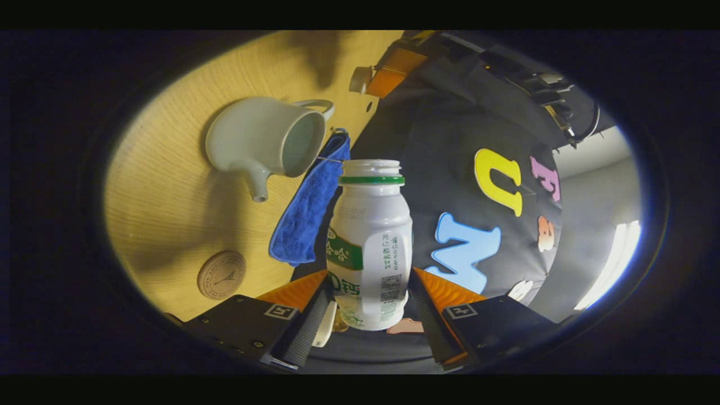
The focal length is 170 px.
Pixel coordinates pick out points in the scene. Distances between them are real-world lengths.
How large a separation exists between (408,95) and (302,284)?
2.618 ft

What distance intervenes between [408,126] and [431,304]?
657 mm

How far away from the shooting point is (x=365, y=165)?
0.306 ft

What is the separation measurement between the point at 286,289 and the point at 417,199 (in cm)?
52.5

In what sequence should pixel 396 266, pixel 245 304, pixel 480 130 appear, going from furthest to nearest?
pixel 480 130
pixel 396 266
pixel 245 304

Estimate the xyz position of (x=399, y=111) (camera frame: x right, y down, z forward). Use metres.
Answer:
(0.156, -0.480, 0.541)

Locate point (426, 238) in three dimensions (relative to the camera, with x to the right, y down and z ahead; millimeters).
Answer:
(223, 85, 545)

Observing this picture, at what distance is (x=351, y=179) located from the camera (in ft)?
0.313

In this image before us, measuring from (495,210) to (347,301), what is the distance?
677mm

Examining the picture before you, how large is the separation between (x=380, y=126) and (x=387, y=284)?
0.635 m

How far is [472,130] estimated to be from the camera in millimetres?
489

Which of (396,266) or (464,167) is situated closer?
(396,266)

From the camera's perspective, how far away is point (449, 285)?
10.2 centimetres

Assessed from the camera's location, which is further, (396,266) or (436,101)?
(436,101)

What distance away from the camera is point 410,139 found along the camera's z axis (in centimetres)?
54.3

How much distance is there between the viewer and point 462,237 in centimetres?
52.2

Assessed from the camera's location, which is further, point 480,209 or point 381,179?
point 480,209

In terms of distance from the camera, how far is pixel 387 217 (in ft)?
0.309

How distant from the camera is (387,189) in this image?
9.6 centimetres

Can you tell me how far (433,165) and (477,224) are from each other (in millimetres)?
303

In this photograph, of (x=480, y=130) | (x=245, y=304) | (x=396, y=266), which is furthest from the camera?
(x=480, y=130)

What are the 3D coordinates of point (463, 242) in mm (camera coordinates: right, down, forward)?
(372, 107, 521)

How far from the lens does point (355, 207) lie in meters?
0.096
